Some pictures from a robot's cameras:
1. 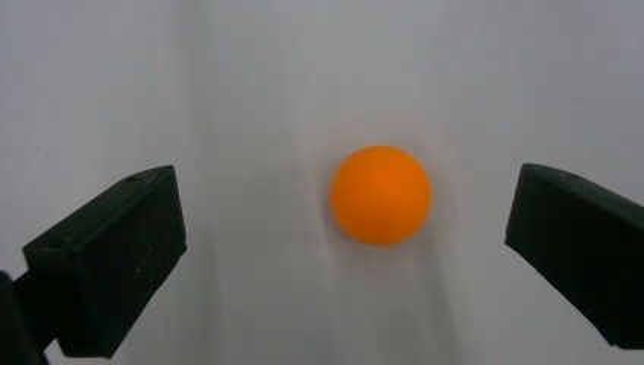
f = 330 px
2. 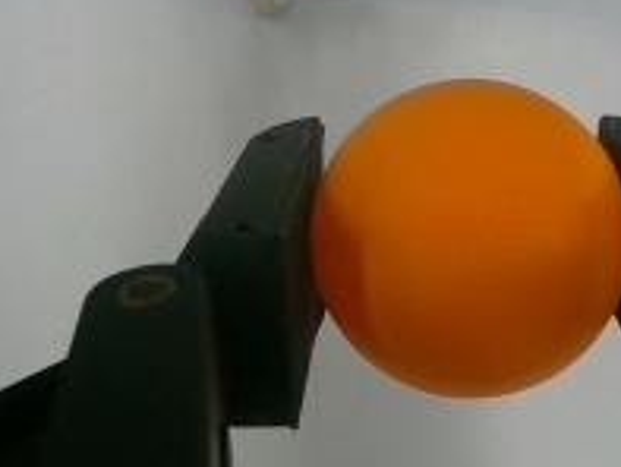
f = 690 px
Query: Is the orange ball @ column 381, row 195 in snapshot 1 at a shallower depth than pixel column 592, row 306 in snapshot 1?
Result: No.
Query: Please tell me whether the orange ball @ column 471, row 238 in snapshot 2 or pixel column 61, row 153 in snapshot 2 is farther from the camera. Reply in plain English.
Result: Between the orange ball @ column 471, row 238 in snapshot 2 and pixel column 61, row 153 in snapshot 2, the greater distance from the camera belongs to pixel column 61, row 153 in snapshot 2.
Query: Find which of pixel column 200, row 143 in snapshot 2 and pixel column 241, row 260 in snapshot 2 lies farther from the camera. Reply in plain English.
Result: Of pixel column 200, row 143 in snapshot 2 and pixel column 241, row 260 in snapshot 2, the more remote from the camera is pixel column 200, row 143 in snapshot 2.
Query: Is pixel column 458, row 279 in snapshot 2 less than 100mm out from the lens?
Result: Yes.
